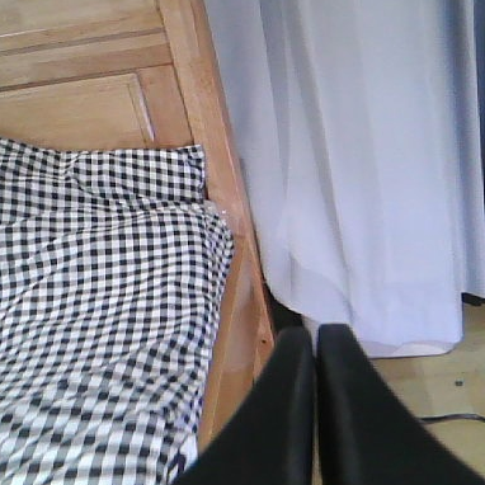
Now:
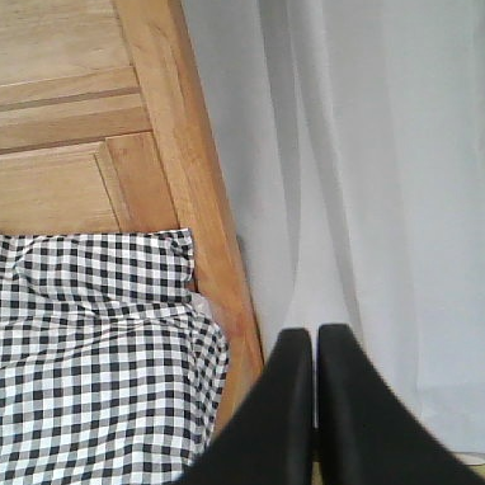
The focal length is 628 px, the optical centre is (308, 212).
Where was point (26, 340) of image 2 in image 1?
[80, 220]
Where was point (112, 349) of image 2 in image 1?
[147, 224]
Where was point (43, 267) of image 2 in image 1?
[88, 172]
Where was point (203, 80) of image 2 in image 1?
[211, 28]
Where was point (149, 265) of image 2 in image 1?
[170, 173]
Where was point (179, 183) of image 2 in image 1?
[194, 106]
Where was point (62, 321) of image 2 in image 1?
[106, 210]
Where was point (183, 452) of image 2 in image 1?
[204, 287]
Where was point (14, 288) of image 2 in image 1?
[67, 186]
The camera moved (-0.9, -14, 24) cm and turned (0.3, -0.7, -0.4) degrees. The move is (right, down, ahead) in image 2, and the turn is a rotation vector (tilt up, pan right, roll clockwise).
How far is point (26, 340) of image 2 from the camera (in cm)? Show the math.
In image 1: (80, 220)
Lens distortion: small
Without the rotation = (80, 220) rotated by (-0.3, 0.7, 0.4) degrees = (89, 222)
Parallax in y = 222 − 340 = -118 px
Pixels from centre = 222 − 212 = 10 px
Depth = (focal length × move down − pixels from centre × move ahead) ÷ parallax = (628 × (-14) − 10 × 24) ÷ (-118) = (-8792 − 240) ÷ (-118) = -9032 ÷ (-118) = 76.5 cm
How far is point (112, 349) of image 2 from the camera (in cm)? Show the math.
In image 1: (147, 224)
Lens distortion: small
Without the rotation = (147, 224) rotated by (-0.3, 0.7, 0.4) degrees = (155, 226)
Parallax in y = 226 − 349 = -123 px
Pixels from centre = 226 − 212 = 14 px
Depth = (focal length × move down − pixels from centre × move ahead) ÷ parallax = (628 × (-14) − 14 × 24) ÷ (-123) = (-8792 − 336) ÷ (-123) = -9128 ÷ (-123) = 74.2 cm
